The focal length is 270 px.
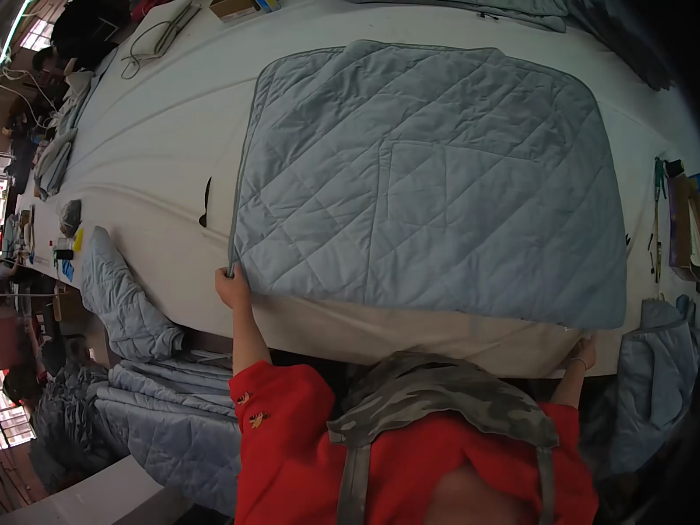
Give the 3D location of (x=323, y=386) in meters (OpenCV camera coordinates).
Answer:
(-0.036, 0.186, 0.373)

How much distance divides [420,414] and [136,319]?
825 mm

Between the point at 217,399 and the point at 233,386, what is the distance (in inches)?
12.09

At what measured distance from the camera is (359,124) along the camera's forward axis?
0.57 metres

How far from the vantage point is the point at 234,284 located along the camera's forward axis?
0.54m

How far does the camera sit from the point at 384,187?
561 millimetres

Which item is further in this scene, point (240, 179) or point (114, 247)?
point (114, 247)

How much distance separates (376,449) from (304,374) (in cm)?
20.5

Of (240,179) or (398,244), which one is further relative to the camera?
(240,179)

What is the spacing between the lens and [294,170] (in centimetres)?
60.5

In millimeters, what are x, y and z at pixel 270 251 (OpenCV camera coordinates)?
(-181, -26, 597)

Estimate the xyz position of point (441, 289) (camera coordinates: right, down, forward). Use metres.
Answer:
(0.183, 0.052, 0.511)

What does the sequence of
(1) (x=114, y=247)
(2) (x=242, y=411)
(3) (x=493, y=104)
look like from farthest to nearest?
(1) (x=114, y=247) → (3) (x=493, y=104) → (2) (x=242, y=411)

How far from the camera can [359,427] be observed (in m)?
0.23

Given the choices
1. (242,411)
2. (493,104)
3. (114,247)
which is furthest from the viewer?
(114,247)

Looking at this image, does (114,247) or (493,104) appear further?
(114,247)

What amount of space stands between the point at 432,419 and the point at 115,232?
1087 millimetres

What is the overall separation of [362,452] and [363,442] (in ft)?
0.04

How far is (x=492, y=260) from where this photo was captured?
48.9 centimetres

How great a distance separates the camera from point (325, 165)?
589mm

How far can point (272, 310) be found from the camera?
0.64m

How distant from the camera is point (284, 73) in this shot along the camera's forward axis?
1.974 feet

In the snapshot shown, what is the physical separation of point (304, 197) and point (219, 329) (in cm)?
41.6
